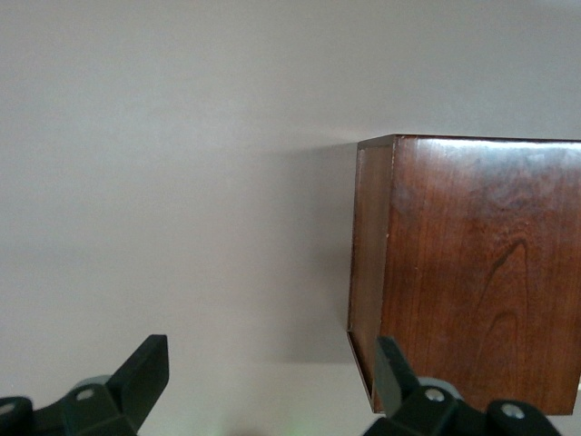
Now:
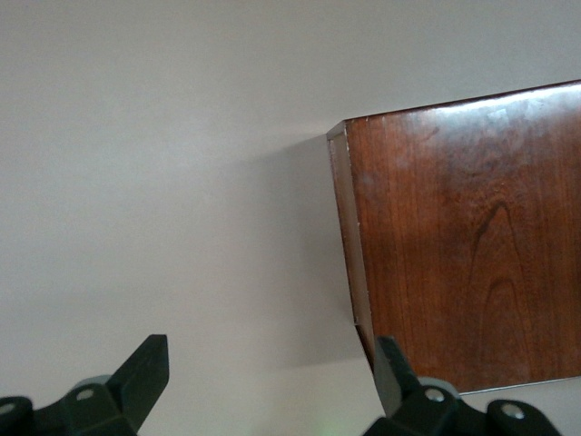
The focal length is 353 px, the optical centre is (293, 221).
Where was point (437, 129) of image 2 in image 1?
[478, 160]
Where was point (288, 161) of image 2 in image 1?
[315, 161]
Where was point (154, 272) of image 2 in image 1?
[161, 245]
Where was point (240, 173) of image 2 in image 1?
[266, 163]
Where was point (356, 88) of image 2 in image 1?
[394, 105]
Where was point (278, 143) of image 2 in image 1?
[309, 141]
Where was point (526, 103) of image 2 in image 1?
[563, 152]
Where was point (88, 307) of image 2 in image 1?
[87, 267]
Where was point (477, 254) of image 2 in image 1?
[489, 284]
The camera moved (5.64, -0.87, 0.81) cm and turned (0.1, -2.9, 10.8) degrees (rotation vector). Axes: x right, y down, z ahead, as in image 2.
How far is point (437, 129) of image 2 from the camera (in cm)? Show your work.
Same point in image 1: (478, 160)
Lens distortion: small
Corrected for the turn = (478, 160) rotated by (-0.1, 2.9, -10.8) degrees = (486, 123)
Disparity in x = 486 - 437 = 49 px
Pixels from centre = 486 - 293 = 193 px
Depth = (focal length × move right - pixels from centre × move ahead) / disparity = (353 × 5.64 - 193 × 0.81) / 49 = (1990.92 - 156.33) / 49 = 1834.59 / 49 = 37.4 cm
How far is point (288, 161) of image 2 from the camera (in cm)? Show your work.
Same point in image 1: (315, 161)
Lens distortion: small
Corrected for the turn = (315, 161) rotated by (-0.1, 2.9, -10.8) degrees = (321, 157)
Disparity in x = 321 - 288 = 33 px
Pixels from centre = 321 - 293 = 28 px
Depth = (focal length × move right - pixels from centre × move ahead) / disparity = (353 × 5.64 - 28 × 0.81) / 33 = (1990.92 - 22.68) / 33 = 1968.24 / 33 = 59.6 cm
